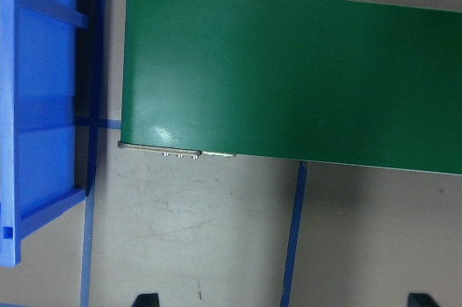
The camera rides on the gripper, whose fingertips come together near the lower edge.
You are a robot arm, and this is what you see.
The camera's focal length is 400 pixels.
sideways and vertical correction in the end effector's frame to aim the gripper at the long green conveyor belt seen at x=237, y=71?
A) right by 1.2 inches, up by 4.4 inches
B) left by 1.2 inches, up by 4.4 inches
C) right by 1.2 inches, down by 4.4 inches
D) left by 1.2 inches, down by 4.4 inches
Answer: B) left by 1.2 inches, up by 4.4 inches
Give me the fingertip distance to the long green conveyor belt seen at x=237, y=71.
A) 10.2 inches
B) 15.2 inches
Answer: A) 10.2 inches
